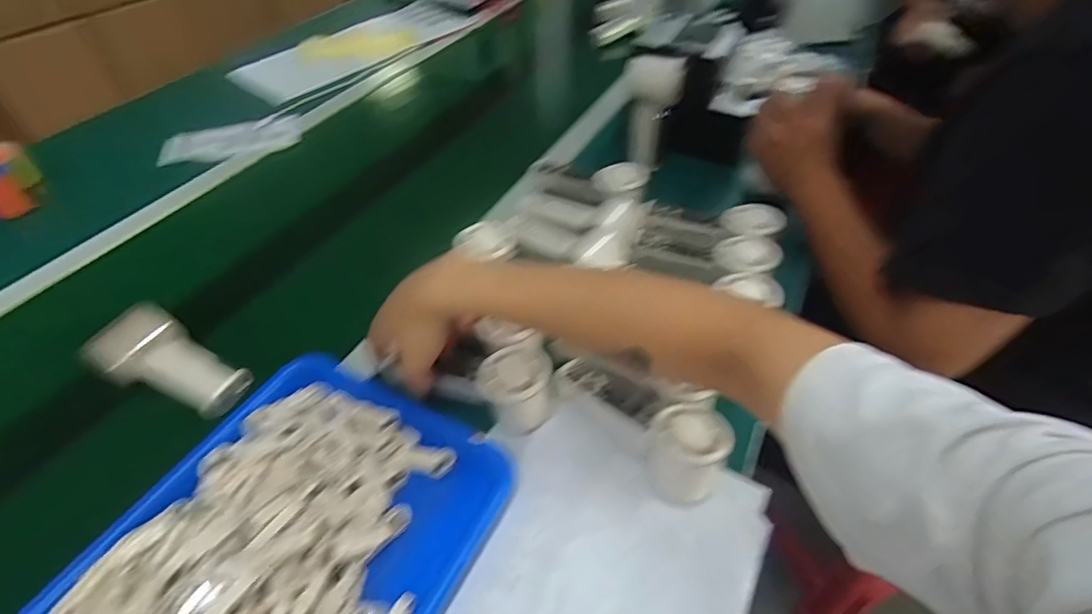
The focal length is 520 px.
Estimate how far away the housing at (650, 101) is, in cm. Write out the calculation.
Opposite edges: (657, 54), (647, 167)
Real span ≈ 15.2 cm
Span in the image = √((657 − 647)² + (167 − 54)²) = 113 px
Distance = focal length × real span ÷ span in the image = 520 × 15.2 ÷ 113 = 69.9 cm
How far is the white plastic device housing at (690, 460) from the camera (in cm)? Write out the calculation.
Opposite edges: (689, 404), (689, 504)
Real span ≈ 8.0 cm
Span in the image = 504 − 404 = 100 px
Distance = focal length × real span ÷ span in the image = 520 × 8.0 ÷ 100 = 41.6 cm
